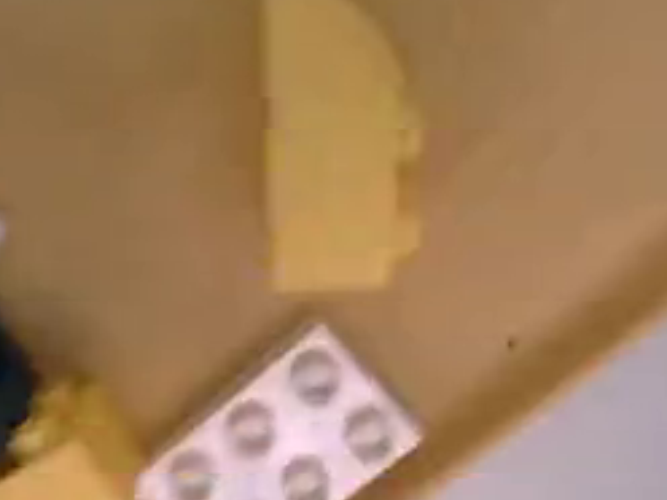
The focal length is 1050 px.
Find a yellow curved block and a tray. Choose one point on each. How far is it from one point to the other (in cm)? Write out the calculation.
Yellow curved block: at (334, 149), depth: about 16.7 cm
Tray: at (617, 41), depth: about 18.8 cm
Difference in the image plane: about 5.9 cm
Depth difference = 18.8 - 16.7 = 2.1 cm
Distance = sqrt(difference in the image plane^2 + depth difference^2) = sqrt(5.9^2 + 2.1^2) = 6.3 cm
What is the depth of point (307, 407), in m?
0.207
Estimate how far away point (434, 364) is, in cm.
21.0
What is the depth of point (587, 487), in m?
0.223
